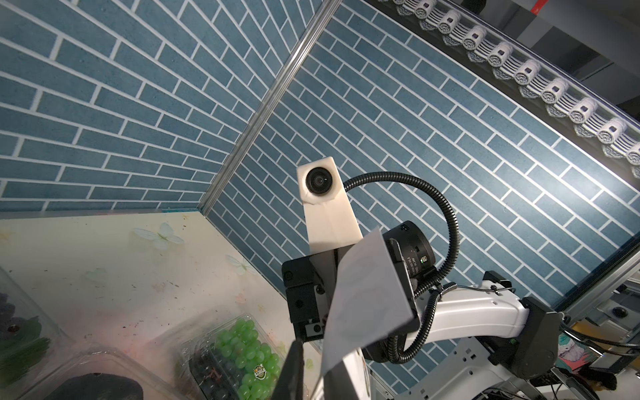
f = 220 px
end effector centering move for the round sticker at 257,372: Left: 0.087 m, down: 0.280 m
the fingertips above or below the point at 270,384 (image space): Above
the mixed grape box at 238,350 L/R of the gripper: Left
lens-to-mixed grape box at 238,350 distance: 0.086 m
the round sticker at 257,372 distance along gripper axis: 0.148 m
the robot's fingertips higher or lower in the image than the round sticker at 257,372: Higher
